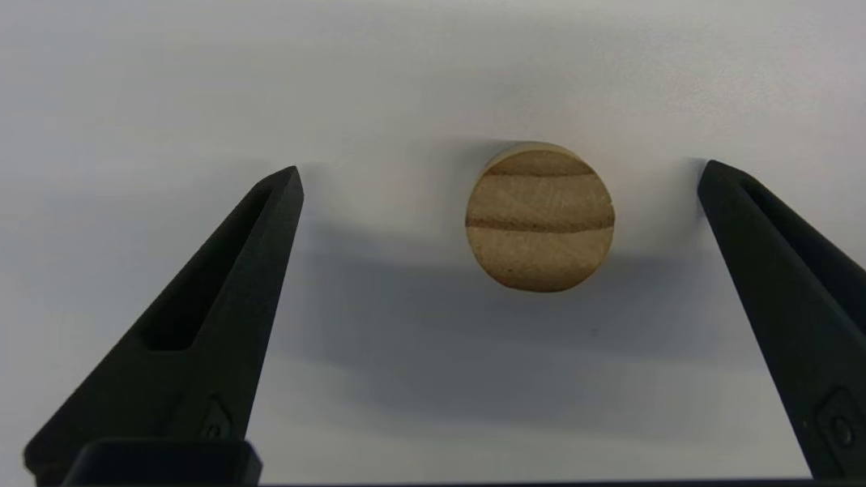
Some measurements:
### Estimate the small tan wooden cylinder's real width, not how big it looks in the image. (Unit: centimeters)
3 cm.

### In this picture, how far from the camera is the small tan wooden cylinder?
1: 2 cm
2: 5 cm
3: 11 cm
3

